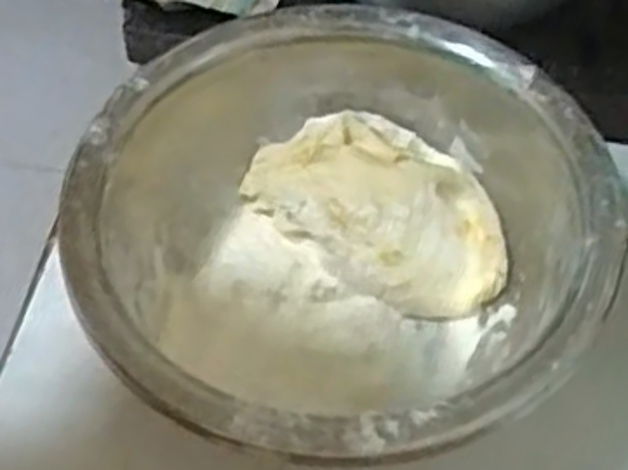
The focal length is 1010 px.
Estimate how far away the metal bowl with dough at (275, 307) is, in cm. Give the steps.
Endpoints: (56, 233), (627, 233)
Physical span: about 30.4 cm
Span in pixels = 627 - 56 = 571 px
Distance = focal length * physical span / span in pixels = 1010 * 30.4 / 571 = 53.8 cm
